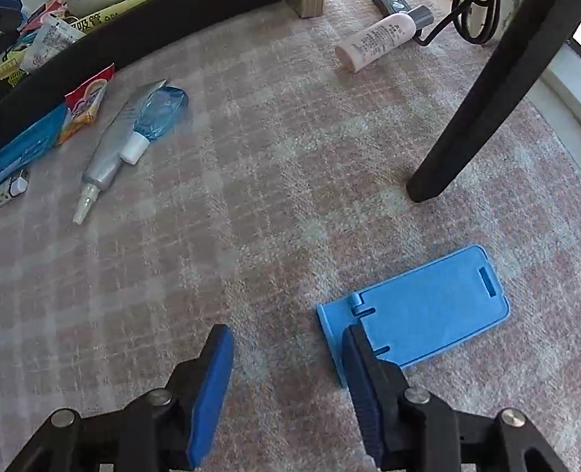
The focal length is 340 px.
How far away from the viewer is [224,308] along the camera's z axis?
0.483ft

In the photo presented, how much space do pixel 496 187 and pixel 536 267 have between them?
0.149 ft

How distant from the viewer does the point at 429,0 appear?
216 millimetres

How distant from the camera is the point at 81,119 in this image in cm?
21.4

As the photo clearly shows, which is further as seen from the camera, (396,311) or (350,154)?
(350,154)

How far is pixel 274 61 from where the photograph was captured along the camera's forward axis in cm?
20.9

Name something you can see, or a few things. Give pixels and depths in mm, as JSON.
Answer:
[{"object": "power strip", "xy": [388, 1], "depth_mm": 204}, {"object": "blue phone stand", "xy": [421, 308], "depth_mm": 127}, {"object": "black tripod leg", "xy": [502, 63], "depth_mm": 82}, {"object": "pink bottle", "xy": [377, 39], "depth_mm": 175}]

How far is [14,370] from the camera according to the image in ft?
0.503

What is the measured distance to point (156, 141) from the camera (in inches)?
7.78

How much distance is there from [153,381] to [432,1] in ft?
1.106

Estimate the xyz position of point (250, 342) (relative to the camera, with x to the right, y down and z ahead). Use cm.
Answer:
(-1.7, 4.6, 13.9)

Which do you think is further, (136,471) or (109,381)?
(109,381)

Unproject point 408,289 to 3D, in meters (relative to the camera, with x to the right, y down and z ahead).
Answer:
(0.049, 0.022, 0.132)

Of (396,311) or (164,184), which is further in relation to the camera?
(164,184)

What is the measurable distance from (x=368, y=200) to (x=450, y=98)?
3.53 inches

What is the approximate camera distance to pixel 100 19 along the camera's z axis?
0.213 m

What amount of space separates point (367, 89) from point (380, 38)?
0.036 m

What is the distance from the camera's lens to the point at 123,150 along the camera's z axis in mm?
184
